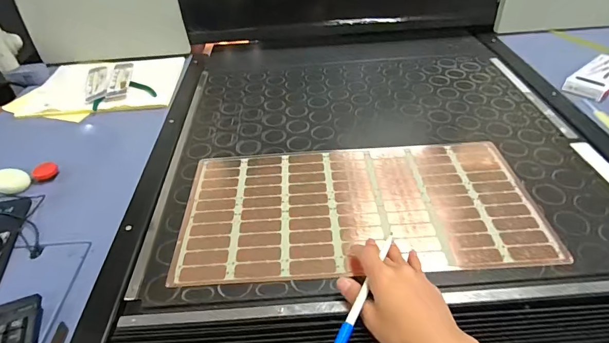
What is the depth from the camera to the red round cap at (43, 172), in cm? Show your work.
Opposite edges: (31, 175), (58, 168)
True size parallel to the image plane ≈ 5.1 cm
Apparent size = √((58 − 31)² + (175 − 168)²) = 28 px
Focal length ≈ 380 px
Depth = focal length × true size / apparent size = 380 × 5.1 / 28 = 69.2 cm
